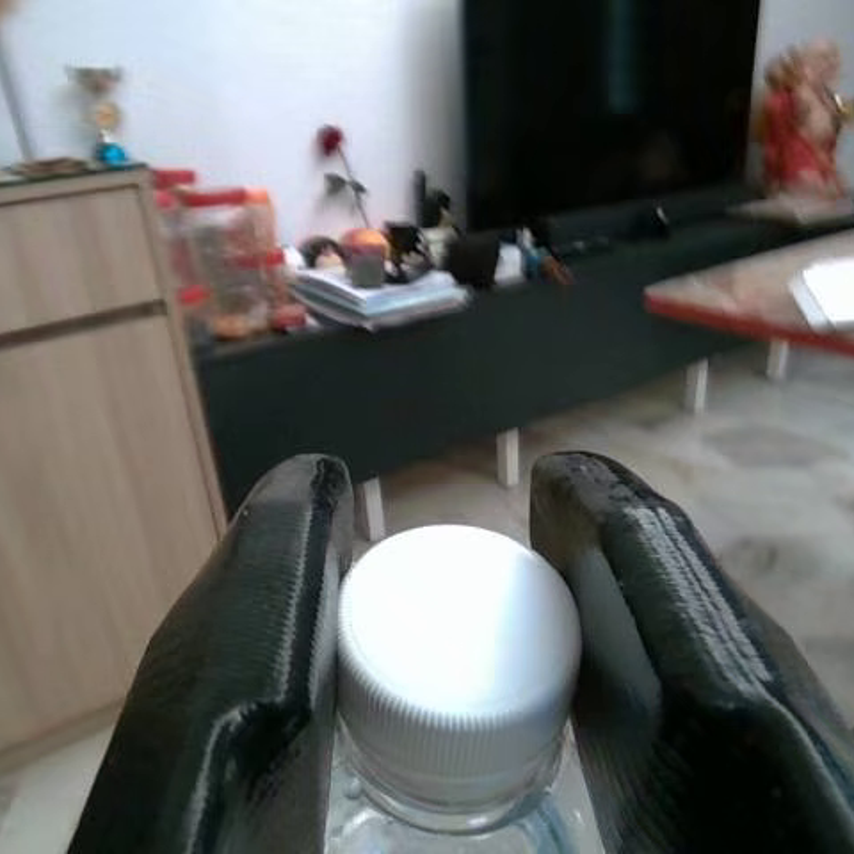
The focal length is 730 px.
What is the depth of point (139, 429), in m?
0.990
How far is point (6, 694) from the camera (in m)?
1.015
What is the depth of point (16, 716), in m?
1.033
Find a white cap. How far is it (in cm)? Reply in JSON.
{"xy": [458, 621], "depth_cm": 7.8}
